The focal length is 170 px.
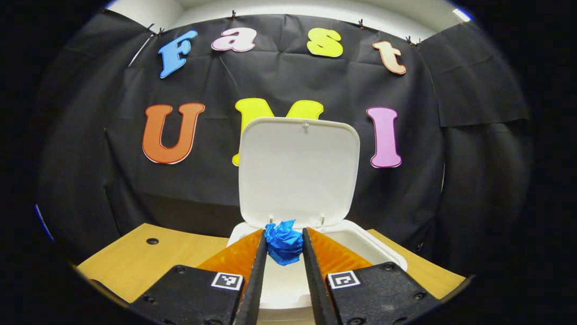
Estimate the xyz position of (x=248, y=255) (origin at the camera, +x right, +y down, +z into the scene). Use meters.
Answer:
(-0.027, 0.073, 0.099)

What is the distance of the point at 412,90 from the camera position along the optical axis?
1.946 ft

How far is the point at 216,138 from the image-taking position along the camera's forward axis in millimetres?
597

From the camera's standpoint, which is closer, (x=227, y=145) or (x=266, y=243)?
(x=266, y=243)

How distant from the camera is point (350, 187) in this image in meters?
0.262

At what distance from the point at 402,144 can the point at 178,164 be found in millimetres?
935

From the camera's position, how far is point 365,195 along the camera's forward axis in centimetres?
68.0

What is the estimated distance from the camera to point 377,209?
68.5 cm

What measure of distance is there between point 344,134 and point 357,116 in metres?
0.457

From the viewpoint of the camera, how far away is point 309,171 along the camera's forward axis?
0.818 feet

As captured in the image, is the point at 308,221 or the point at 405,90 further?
the point at 405,90

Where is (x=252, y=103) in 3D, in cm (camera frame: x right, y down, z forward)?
(-13.5, -25.4, 60.4)

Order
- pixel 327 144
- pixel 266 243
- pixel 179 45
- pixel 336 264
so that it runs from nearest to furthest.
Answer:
pixel 336 264 < pixel 266 243 < pixel 327 144 < pixel 179 45

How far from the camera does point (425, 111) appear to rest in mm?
574

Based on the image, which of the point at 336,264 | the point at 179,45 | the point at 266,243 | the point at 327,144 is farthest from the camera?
the point at 179,45

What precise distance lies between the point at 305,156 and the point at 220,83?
579mm

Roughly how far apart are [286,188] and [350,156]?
4.40 inches

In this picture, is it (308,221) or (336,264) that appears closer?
(336,264)

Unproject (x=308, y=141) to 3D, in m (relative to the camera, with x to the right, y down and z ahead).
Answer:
(0.028, -0.033, 0.238)

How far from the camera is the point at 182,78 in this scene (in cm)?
56.1

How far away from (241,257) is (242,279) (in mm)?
31

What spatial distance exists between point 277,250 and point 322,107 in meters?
0.617

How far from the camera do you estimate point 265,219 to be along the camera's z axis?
25.4 cm
